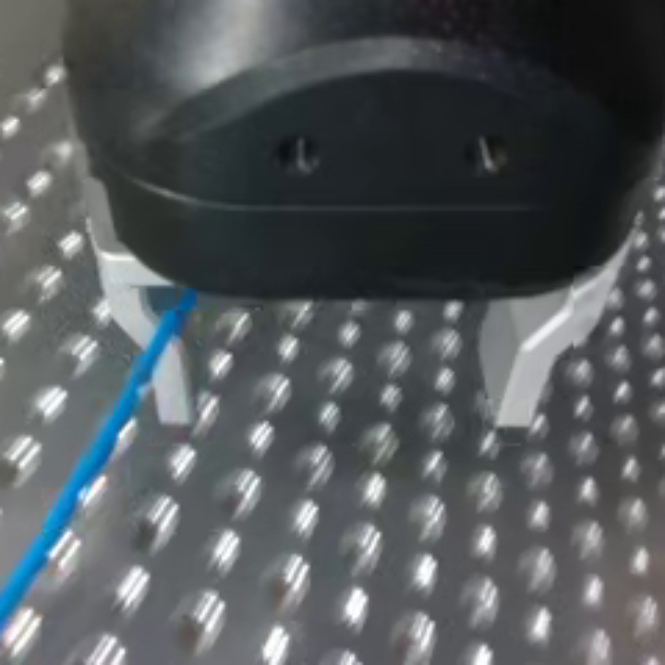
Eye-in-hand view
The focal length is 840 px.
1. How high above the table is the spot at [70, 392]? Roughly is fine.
0.00 meters
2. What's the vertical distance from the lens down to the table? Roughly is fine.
0.14 meters
